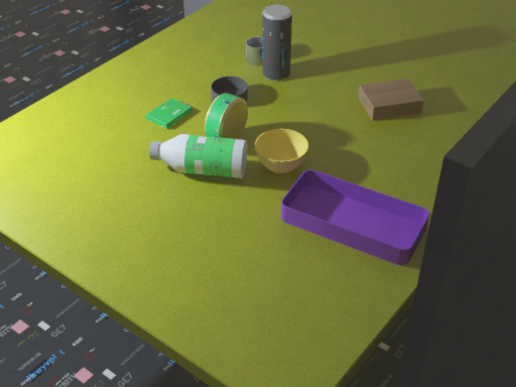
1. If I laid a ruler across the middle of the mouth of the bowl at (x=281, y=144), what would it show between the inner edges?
8.2 centimeters
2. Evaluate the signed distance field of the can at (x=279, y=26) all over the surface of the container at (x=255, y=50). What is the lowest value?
1.5 centimeters
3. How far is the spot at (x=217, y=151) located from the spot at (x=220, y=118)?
6.9 centimeters
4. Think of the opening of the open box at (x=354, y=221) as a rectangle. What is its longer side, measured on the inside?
20.0 centimeters
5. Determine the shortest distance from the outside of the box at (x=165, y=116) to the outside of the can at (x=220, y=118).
8.2 centimeters
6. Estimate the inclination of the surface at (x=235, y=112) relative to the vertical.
1 degree
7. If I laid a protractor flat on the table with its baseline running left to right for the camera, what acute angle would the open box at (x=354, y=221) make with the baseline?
29 degrees
